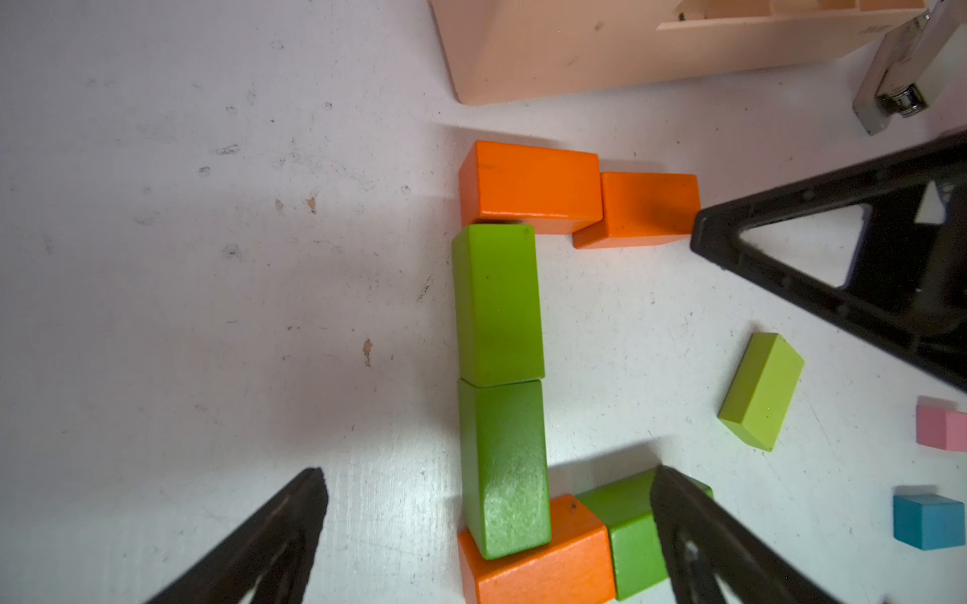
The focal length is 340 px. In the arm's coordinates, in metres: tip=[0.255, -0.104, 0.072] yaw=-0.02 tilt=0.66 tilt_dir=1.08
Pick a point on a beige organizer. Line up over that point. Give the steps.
Beige organizer: at (525, 49)
Going straight down, the gripper lands at: (440, 433)
Gap right in the image ≈ 0.022 m
Gap up in the image ≈ 0.143 m
Image right, in the arm's axes = (cos(yaw), sin(yaw)) = (cos(-0.02), sin(-0.02)) = (1.000, -0.020)
Image up, in the arm's axes = (-sin(yaw), cos(yaw)) = (0.020, 1.000)
Move = gap right · image right + gap up · image up = 0.022 · (1.000, -0.020) + 0.143 · (0.020, 1.000) = (0.025, 0.143) m
Goal = tip + move = (0.255, -0.104) + (0.025, 0.143) = (0.280, 0.039) m
Distance to move = √(0.025² + 0.143²) = 0.145 m
Lined up already (within 0.02 m)? 0.145 ≥ 0.02, so no
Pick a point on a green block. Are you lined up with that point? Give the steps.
Green block: at (495, 254)
Going straight down, the gripper lands at: (440, 433)
Gap right in the image ≈ 0.015 m
Gap up in the image ≈ 0.069 m
Image right, in the arm's axes = (cos(yaw), sin(yaw)) = (cos(-0.02), sin(-0.02)) = (1.000, -0.020)
Image up, in the arm's axes = (-sin(yaw), cos(yaw)) = (0.020, 1.000)
Move = gap right · image right + gap up · image up = 0.015 · (1.000, -0.020) + 0.069 · (0.020, 1.000) = (0.016, 0.069) m
Goal = tip + move = (0.255, -0.104) + (0.016, 0.069) = (0.271, -0.035) m
Distance to move = √(0.016² + 0.069²) = 0.071 m
Lined up (within 0.02 m)? 0.071 ≥ 0.02, so no
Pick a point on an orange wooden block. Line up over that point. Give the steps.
Orange wooden block: at (652, 204)
Going straight down, the gripper lands at: (440, 433)
Gap right in the image ≈ 0.092 m
Gap up in the image ≈ 0.097 m
Image right, in the arm's axes = (cos(yaw), sin(yaw)) = (cos(-0.02), sin(-0.02)) = (1.000, -0.020)
Image up, in the arm's axes = (-sin(yaw), cos(yaw)) = (0.020, 1.000)
Move = gap right · image right + gap up · image up = 0.092 · (1.000, -0.020) + 0.097 · (0.020, 1.000) = (0.094, 0.095) m
Goal = tip + move = (0.255, -0.104) + (0.094, 0.095) = (0.349, -0.009) m
Distance to move = √(0.094² + 0.095²) = 0.134 m
Lined up already (within 0.02 m)? 0.134 ≥ 0.02, so no
